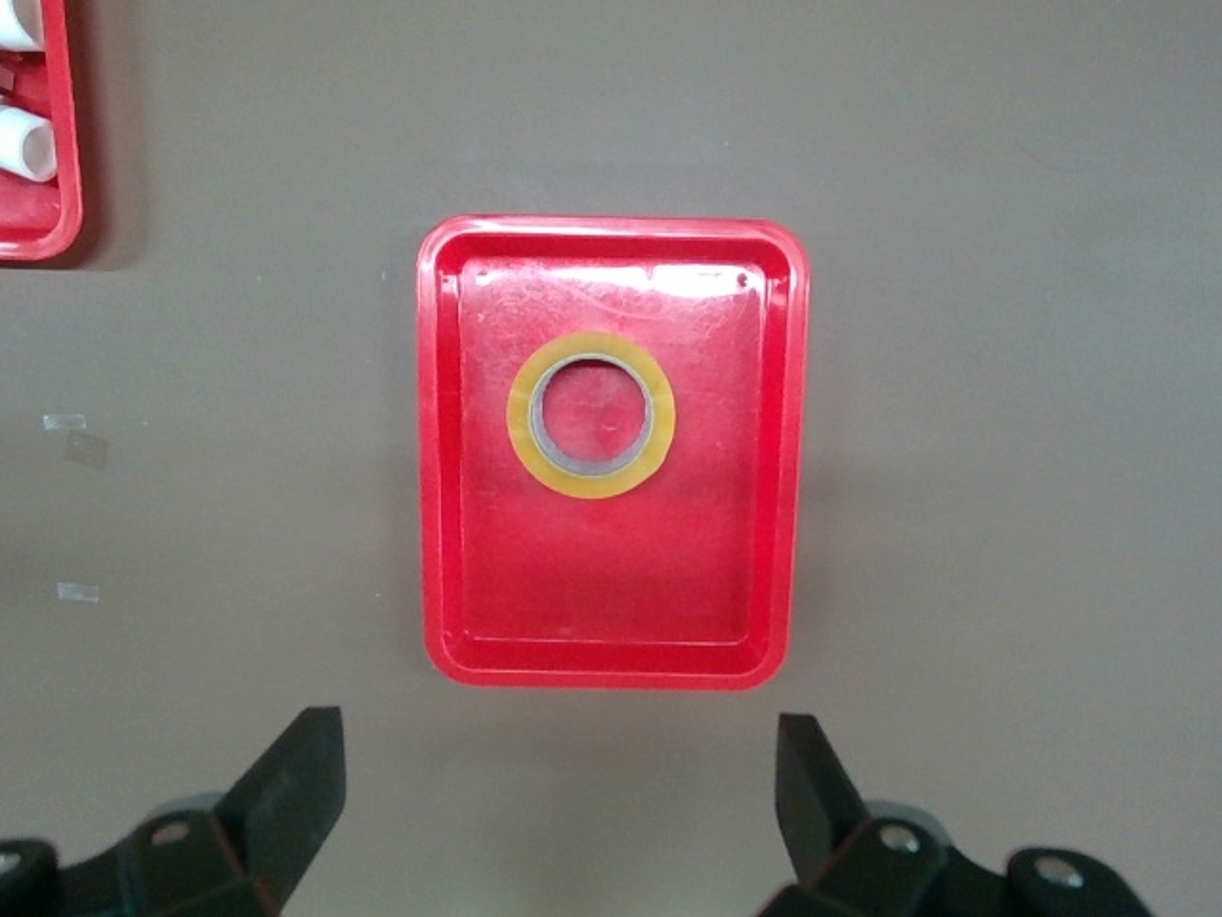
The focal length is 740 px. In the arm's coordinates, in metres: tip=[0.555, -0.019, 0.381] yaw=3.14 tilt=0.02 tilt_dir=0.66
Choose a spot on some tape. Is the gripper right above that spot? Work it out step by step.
Tape: pixel (583, 478)
Going straight down, the gripper lands at: (601, 488)
Gap right in the image ≈ -0.012 m
Gap up in the image ≈ 0.007 m
Image right, in the arm's axes = (cos(yaw), sin(yaw)) = (cos(3.14), sin(3.14)) = (-1.000, 0.002)
Image up, in the arm's axes = (-sin(yaw), cos(yaw)) = (-0.002, -1.000)
Move = gap right × image right + gap up × image up = -0.012 × (-1.000, 0.002) + 0.007 × (-0.002, -1.000) = (0.012, -0.007) m
Goal = tip + move = (0.555, -0.019) + (0.012, -0.007) = (0.567, -0.026) m
Length of the move = √(0.012² + (-0.007)²) = 0.014 m
Lined up (within 0.02 m)? 0.014 < 0.02, so yes
